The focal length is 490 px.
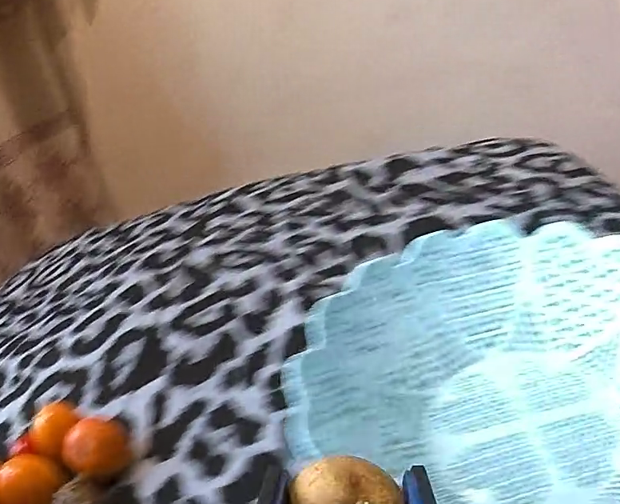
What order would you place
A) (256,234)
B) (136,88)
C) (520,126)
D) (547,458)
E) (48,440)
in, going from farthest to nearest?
1. (136,88)
2. (520,126)
3. (256,234)
4. (48,440)
5. (547,458)

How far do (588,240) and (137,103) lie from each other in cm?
123.4

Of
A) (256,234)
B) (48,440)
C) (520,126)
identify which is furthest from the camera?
(520,126)

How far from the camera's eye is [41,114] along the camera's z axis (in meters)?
1.17

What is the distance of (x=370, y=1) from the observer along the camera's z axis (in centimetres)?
106.1

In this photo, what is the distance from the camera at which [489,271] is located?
0.28 metres

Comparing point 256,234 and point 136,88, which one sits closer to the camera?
point 256,234

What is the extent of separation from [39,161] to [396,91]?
0.94 m

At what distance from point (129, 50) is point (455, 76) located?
2.705 feet

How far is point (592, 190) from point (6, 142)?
1.09 m

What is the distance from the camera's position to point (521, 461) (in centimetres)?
19.9

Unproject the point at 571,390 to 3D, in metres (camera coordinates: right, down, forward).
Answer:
(0.140, 0.068, 0.228)

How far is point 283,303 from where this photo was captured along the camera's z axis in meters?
0.35

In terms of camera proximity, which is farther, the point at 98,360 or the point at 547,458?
the point at 98,360

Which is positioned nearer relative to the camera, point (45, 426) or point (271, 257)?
point (45, 426)

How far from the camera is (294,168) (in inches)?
49.79

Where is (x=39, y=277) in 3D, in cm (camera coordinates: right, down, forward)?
(-34.0, 1.6, 55.4)

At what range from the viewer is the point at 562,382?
0.769 feet

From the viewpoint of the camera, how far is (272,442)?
9.89 inches

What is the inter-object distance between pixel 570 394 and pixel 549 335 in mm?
44

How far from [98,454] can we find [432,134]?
3.623 ft

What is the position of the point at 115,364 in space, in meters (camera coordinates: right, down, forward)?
(-0.150, 0.080, 0.348)

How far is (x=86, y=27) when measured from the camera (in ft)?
3.78
